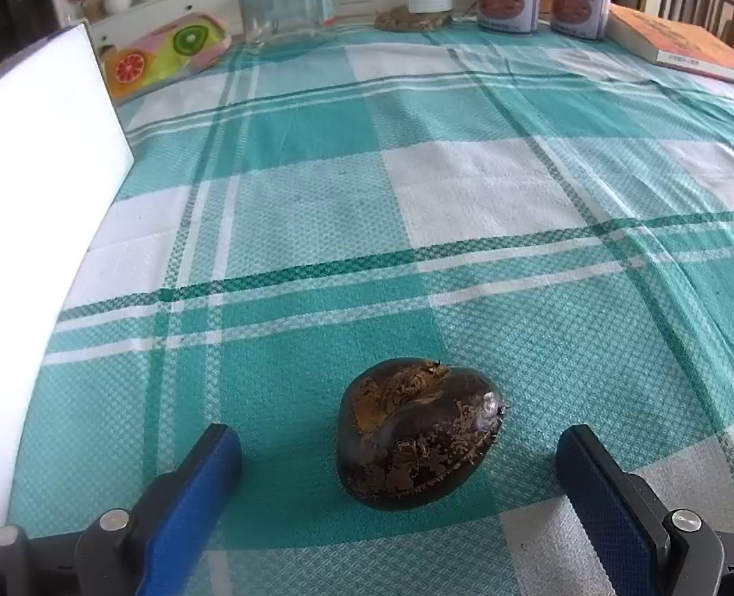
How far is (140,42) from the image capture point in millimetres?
317

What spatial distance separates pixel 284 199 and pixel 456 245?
0.271 feet

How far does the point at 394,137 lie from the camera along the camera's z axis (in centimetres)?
22.1

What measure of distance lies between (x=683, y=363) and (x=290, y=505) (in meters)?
0.138

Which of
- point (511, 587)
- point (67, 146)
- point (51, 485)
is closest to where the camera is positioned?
point (511, 587)

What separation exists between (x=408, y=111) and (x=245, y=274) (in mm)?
147

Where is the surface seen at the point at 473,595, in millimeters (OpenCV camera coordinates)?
(26, 75, 87)

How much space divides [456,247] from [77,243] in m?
0.180

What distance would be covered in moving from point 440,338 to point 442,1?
14.54 inches

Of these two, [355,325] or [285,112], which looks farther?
[285,112]

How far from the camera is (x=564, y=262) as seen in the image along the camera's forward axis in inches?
6.09

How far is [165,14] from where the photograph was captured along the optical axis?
6.587ft

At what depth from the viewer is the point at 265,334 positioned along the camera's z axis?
145 millimetres

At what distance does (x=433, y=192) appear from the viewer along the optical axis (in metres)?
0.187

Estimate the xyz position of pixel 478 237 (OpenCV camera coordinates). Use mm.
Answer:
(44, -24, 166)

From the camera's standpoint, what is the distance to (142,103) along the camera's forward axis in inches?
12.14

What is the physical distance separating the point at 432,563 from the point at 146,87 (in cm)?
40.3

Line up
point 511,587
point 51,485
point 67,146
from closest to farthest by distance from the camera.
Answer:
point 511,587 < point 51,485 < point 67,146

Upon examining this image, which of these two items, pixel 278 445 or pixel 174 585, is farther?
pixel 278 445

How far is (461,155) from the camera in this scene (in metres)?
0.206

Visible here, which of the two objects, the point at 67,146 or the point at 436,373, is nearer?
the point at 436,373

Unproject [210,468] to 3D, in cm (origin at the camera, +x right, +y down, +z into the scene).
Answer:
(-3.9, 4.1, 9.4)

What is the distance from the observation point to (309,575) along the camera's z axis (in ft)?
0.309
